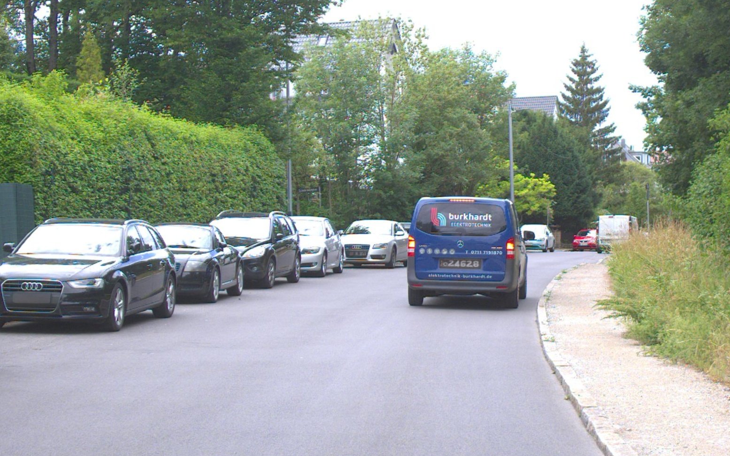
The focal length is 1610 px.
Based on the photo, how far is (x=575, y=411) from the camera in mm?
12878

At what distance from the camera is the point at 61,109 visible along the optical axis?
3067 cm

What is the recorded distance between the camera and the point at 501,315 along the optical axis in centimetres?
2592

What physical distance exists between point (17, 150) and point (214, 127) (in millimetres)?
14259

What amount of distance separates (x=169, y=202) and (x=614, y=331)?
16.6m

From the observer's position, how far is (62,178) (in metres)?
28.9

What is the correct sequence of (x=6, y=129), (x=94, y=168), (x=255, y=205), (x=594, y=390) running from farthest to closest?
1. (x=255, y=205)
2. (x=94, y=168)
3. (x=6, y=129)
4. (x=594, y=390)

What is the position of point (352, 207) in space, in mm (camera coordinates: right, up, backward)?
(-559, 948, -74753)

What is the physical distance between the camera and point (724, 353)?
48.8ft

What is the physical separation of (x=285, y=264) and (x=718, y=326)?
17919 mm

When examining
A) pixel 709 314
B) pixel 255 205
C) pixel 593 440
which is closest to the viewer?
pixel 593 440

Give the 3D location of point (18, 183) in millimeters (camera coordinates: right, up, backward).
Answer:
(-6133, 781, -28537)

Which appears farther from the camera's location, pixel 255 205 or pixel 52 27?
pixel 52 27

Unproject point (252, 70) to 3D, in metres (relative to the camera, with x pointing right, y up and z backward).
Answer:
(-3.35, 4.65, -47.92)

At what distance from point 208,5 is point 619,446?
38.3 meters

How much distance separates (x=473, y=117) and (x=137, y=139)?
45.0m

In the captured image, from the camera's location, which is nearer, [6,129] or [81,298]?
[81,298]

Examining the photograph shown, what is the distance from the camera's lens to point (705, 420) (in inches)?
457

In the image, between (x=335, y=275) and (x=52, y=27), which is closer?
(x=335, y=275)

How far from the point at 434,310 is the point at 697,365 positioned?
35.3 feet

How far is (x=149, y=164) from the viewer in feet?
113

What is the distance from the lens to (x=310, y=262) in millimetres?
35141

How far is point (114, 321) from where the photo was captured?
20.4 m
